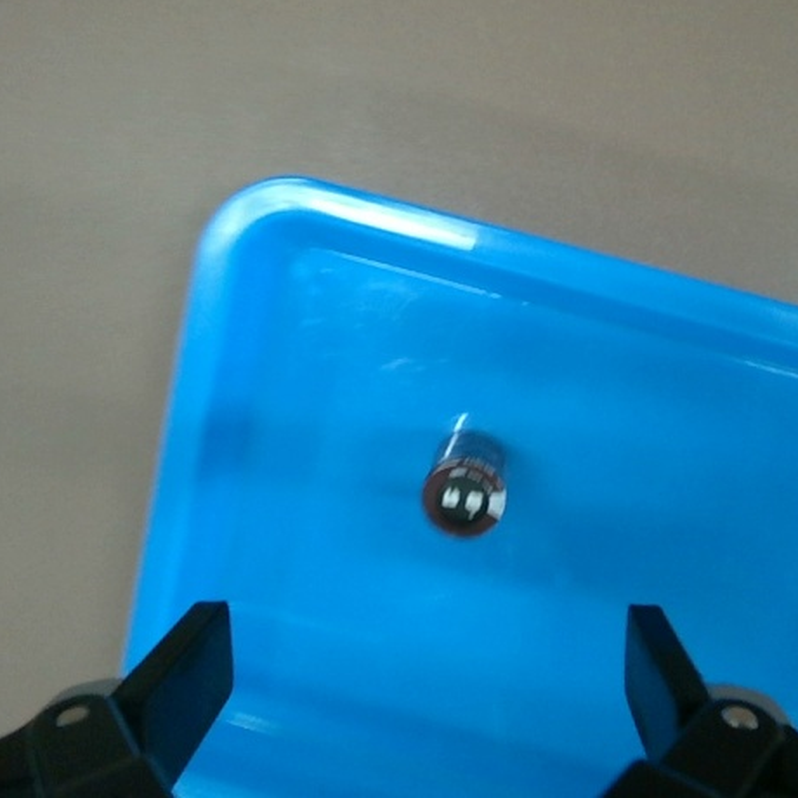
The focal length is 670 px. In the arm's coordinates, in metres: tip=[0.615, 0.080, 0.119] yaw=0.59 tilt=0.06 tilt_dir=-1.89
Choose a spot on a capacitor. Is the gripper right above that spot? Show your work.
Capacitor: at (465, 486)
Going straight down, the gripper lands at: (453, 532)
Error right in the picture: about 0.004 m
Error up in the picture: about 0.017 m
Picture right, in the arm's axes = (cos(yaw), sin(yaw)) = (cos(0.59), sin(0.59)) = (0.831, 0.556)
Picture up, in the arm's axes = (-sin(yaw), cos(yaw)) = (-0.556, 0.831)
Move = error right * picture right + error up * picture up = 0.004 * (0.831, 0.556) + 0.017 * (-0.556, 0.831) = (-0.006, 0.016) m
Goal = tip + move = (0.615, 0.080) + (-0.006, 0.016) = (0.609, 0.096) m
Distance to move = sqrt((-0.006)^2 + 0.016^2) = 0.017 m
Lined up (within 0.02 m)? 0.017 < 0.02, so yes
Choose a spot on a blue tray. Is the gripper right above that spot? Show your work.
Blue tray: at (743, 486)
Going straight down, the gripper lands at: (453, 532)
Error right in the picture: about 0.118 m
Error up in the picture: about 0.004 m
Picture right, in the arm's axes = (cos(yaw), sin(yaw)) = (cos(0.59), sin(0.59)) = (0.831, 0.556)
Picture up, in the arm's axes = (-sin(yaw), cos(yaw)) = (-0.556, 0.831)
Move = error right * picture right + error up * picture up = 0.118 * (0.831, 0.556) + 0.004 * (-0.556, 0.831) = (0.096, 0.069) m
Goal = tip + move = (0.615, 0.080) + (0.096, 0.069) = (0.711, 0.149) m
Distance to move = sqrt(0.096^2 + 0.069^2) = 0.118 m
Lined up (within 0.02 m)? 0.118 >= 0.02, so no
